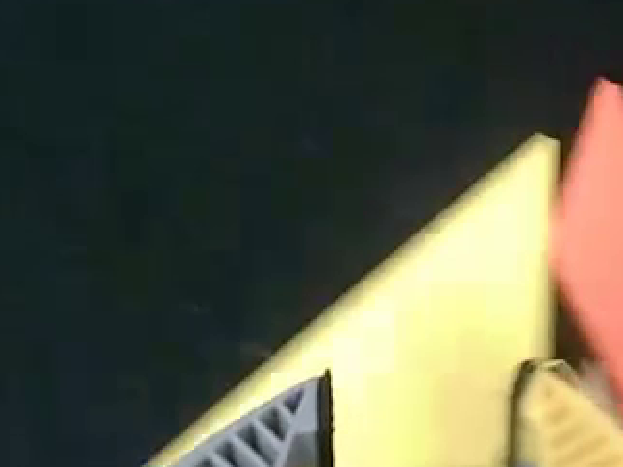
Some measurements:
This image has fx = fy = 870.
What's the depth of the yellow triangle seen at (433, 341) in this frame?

6.3 in

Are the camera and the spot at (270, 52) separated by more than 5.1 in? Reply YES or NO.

YES

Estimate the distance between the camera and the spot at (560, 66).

6.6 in

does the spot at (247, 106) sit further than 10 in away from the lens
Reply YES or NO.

NO

